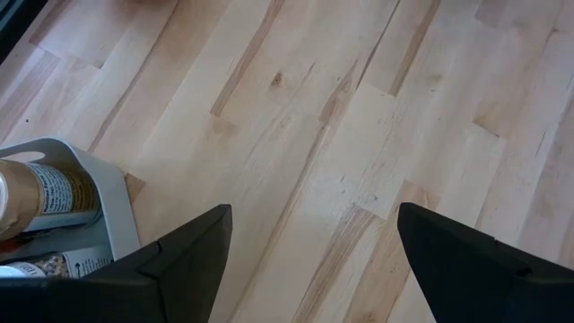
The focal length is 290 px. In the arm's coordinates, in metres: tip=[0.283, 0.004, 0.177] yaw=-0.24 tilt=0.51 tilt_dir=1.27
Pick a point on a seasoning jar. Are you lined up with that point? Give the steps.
Seasoning jar: pixel (48, 194)
Where the gripper would land: (293, 213)
Offset right in the picture ≈ -0.189 m
Offset up in the picture ≈ 0.014 m
Picture right, in the arm's axes = (cos(yaw), sin(yaw)) = (cos(-0.24), sin(-0.24)) = (0.971, -0.238)
Picture up, in the arm's axes = (-sin(yaw), cos(yaw)) = (0.238, 0.971)
Move = offset right × picture right + offset up × picture up = -0.189 × (0.971, -0.238) + 0.014 × (0.238, 0.971) = (-0.180, 0.059) m
Target = tip + move = (0.283, 0.004) + (-0.180, 0.059) = (0.103, 0.063) m
Length of the move = √((-0.180)² + 0.059²) = 0.189 m
Lined up (within 0.02 m)? 0.189 ≥ 0.02, so no
